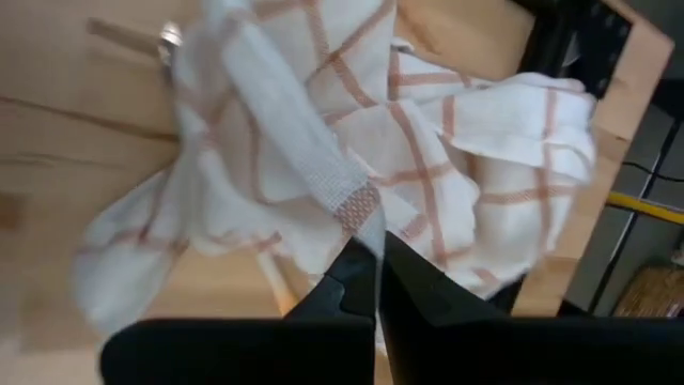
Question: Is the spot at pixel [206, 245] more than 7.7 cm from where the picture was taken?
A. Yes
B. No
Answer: A.

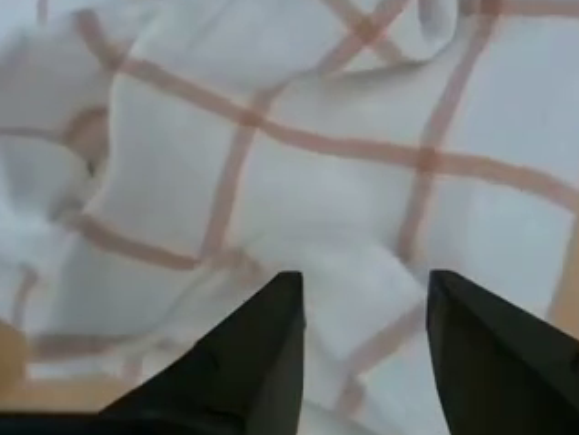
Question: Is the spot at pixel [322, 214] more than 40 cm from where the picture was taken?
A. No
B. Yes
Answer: A.

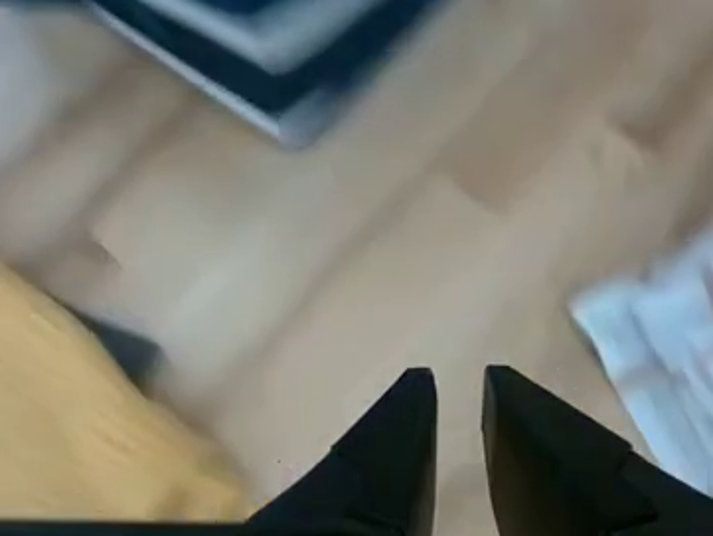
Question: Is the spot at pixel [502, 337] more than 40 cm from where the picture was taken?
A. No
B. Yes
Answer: A.

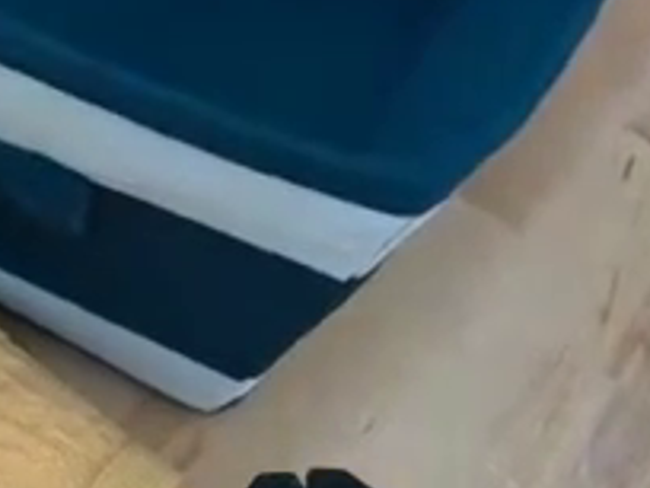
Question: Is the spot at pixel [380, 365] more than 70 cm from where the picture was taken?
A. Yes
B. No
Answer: B.

